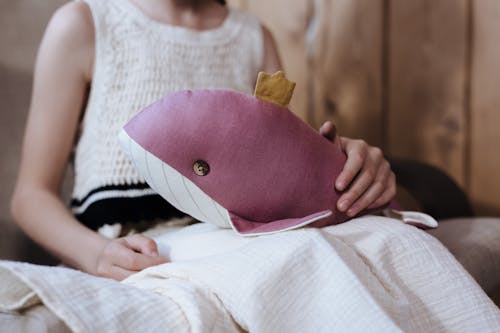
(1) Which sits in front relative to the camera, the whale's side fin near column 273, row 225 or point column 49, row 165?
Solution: The whale's side fin near column 273, row 225 is closer.
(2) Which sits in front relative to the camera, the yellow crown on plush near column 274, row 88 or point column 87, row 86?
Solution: The yellow crown on plush near column 274, row 88 is closer.
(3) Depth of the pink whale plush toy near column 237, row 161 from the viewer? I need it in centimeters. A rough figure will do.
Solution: Close to 105 centimeters.
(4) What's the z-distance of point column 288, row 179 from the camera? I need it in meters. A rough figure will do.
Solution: That's 1.06 meters.
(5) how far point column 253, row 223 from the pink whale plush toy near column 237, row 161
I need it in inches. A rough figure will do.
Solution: 3 inches or so.
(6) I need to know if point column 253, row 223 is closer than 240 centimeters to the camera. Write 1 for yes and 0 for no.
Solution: 1
